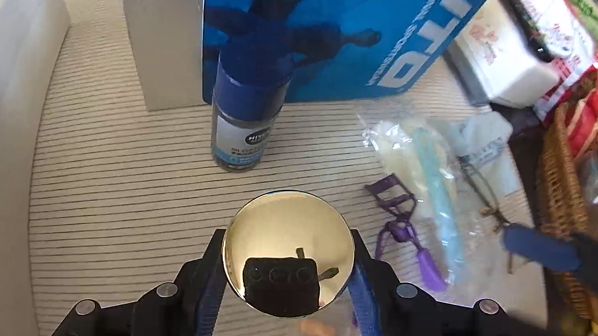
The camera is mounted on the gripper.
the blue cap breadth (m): 0.032
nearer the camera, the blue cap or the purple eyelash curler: blue cap
